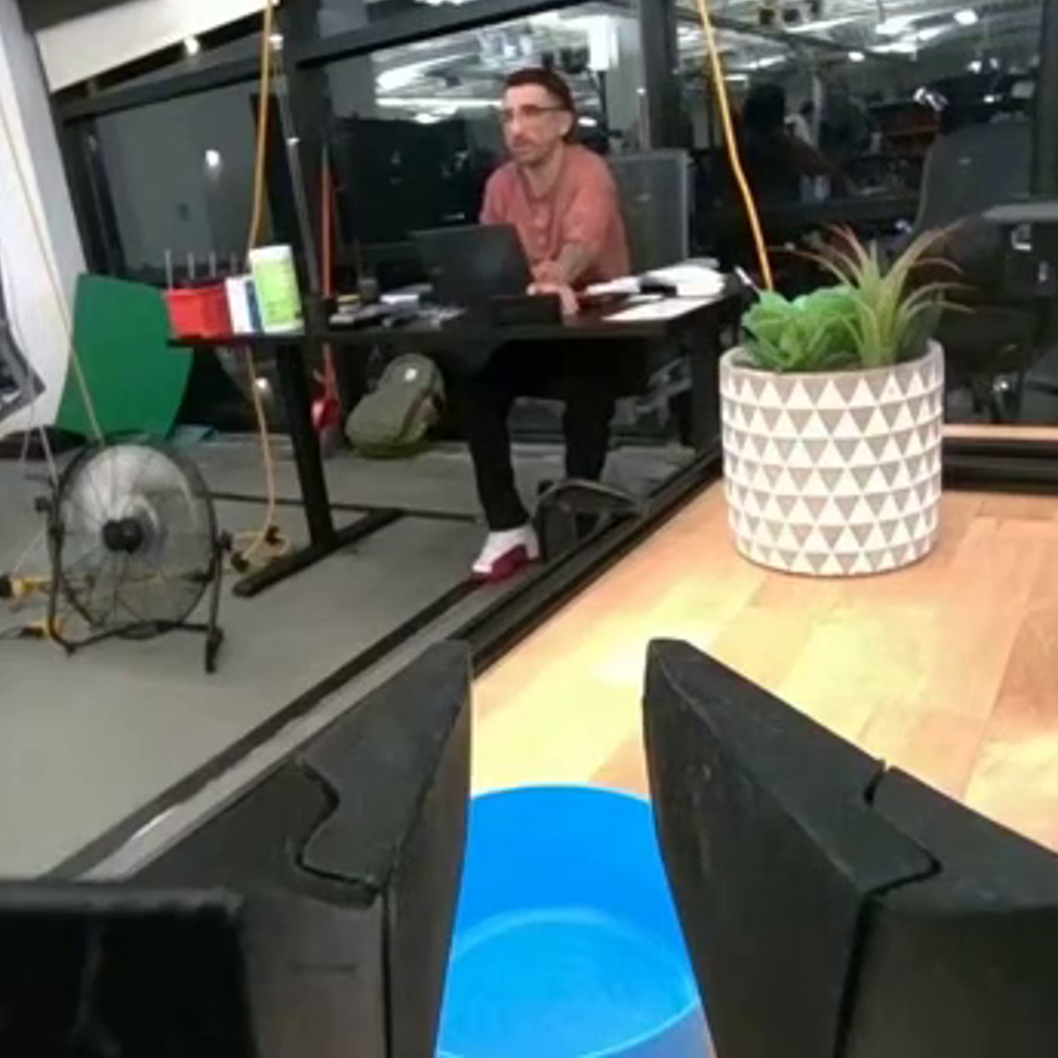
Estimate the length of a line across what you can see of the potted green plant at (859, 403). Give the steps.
Real span ≈ 12.7 cm
Endpoints: (720, 399), (941, 406)
Apparent span = √((941 - 720)² + (406 - 399)²) = 221 px
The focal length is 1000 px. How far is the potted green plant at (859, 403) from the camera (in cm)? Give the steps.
Depth = focal length × real span / apparent span = 1000 × 12.7 / 221 = 57.5 cm
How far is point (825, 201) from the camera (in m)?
3.246
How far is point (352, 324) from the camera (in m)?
2.381
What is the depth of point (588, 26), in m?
3.315
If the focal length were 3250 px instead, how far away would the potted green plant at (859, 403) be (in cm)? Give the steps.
Depth = focal length × real span / apparent span = 3250 × 12.7 / 221 = 186.8 cm
